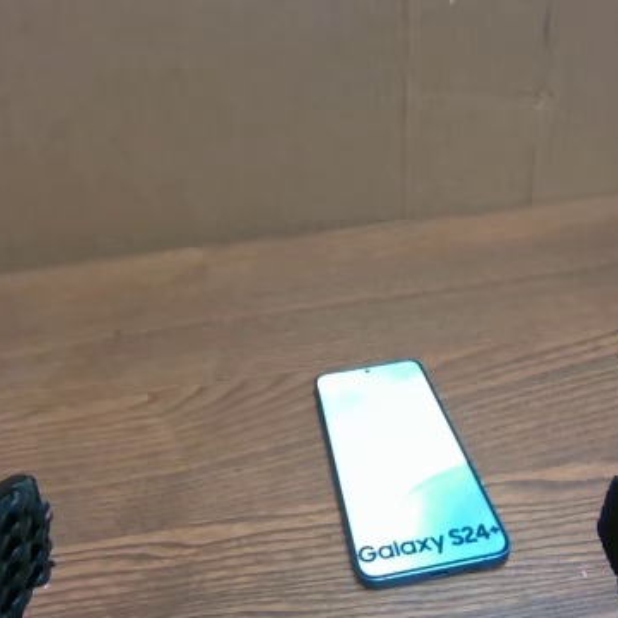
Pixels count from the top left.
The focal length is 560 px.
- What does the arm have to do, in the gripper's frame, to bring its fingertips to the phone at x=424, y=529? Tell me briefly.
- 55mm to the right, 146mm down and 128mm forward from the fingertips.
